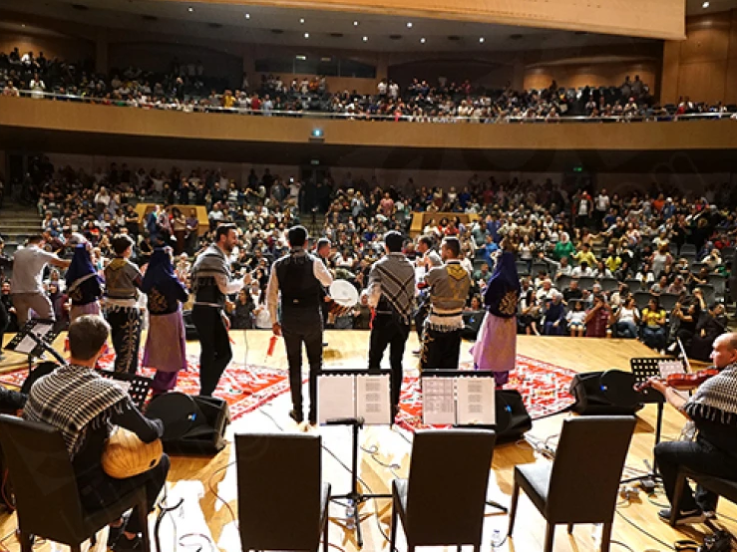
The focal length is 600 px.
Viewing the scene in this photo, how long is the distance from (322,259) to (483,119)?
43.1 ft

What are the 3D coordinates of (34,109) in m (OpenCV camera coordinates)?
(-8.23, -4.11, 14.83)

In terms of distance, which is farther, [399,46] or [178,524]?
[399,46]

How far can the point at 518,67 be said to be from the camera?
21.4 m

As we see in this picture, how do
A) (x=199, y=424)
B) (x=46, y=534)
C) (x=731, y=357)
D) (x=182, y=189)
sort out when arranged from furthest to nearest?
(x=182, y=189)
(x=199, y=424)
(x=731, y=357)
(x=46, y=534)

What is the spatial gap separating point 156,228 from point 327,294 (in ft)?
25.3

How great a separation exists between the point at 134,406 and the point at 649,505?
3.24 meters

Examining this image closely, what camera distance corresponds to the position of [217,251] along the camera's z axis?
490 centimetres

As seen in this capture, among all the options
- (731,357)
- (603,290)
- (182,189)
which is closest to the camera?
(731,357)

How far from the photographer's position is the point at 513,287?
17.2 feet

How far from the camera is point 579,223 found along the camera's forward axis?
50.8 ft

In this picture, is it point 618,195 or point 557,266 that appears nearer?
point 557,266

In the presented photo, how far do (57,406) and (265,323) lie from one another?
12.5ft

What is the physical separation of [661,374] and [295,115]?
14792 mm

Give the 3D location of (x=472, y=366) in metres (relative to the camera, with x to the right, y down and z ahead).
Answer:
(1.12, 0.98, 6.54)

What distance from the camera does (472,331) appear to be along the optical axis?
8.70 m

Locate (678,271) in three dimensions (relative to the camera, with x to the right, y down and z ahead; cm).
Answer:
(540, -8, 1057)

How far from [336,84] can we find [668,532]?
20.8 m

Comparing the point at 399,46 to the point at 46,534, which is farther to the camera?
the point at 399,46

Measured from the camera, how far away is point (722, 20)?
1755 cm

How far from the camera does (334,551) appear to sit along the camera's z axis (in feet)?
10.7

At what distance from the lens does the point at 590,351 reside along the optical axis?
8.34m

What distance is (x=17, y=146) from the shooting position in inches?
695
